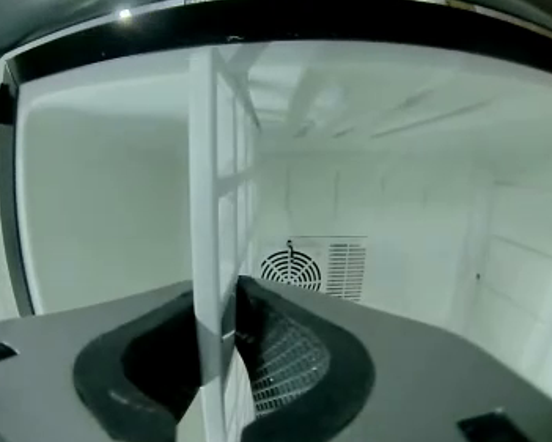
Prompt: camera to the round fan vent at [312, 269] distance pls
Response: That's 32.3cm.

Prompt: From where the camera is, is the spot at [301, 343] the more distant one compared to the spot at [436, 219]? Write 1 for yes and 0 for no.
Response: 0

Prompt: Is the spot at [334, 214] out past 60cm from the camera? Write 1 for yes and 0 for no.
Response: 0

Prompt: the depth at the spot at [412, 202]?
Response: The camera is 30.0cm from the spot at [412, 202].

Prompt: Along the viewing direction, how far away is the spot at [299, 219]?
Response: Somewhere near 30.7cm.

